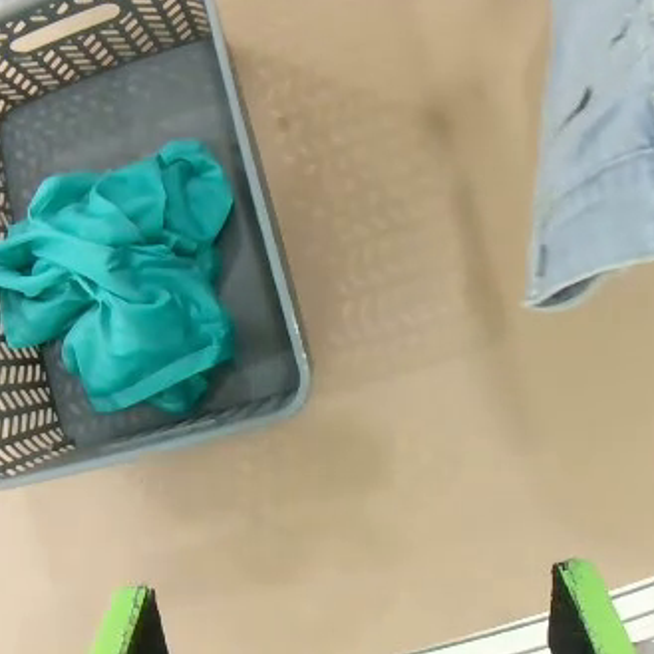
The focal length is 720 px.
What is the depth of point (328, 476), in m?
0.519
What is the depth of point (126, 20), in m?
0.457
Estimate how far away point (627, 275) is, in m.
0.501
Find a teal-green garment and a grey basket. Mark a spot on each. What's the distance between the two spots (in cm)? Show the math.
Teal-green garment: pixel (110, 265), depth ~ 40.0 cm
Grey basket: pixel (110, 68), depth ~ 52.1 cm
Offset across the image ~ 18.3 cm
Depth offset = 52.1 - 40.0 = 12.1 cm
Total distance = sqrt(offset across the image**2 + depth offset**2) = sqrt(18.3**2 + 12.1**2) = 21.9 cm
